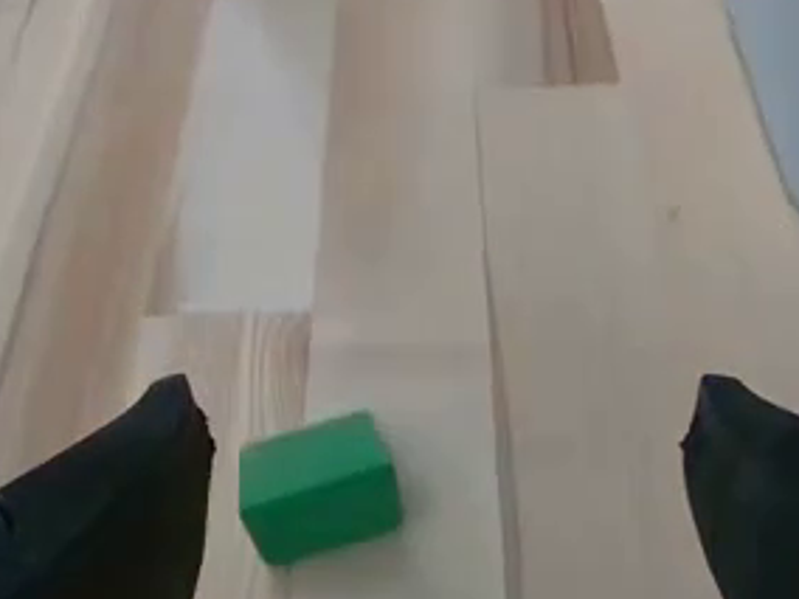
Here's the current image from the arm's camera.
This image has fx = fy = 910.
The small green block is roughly 3.1 cm across.
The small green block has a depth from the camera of 17.8 cm.
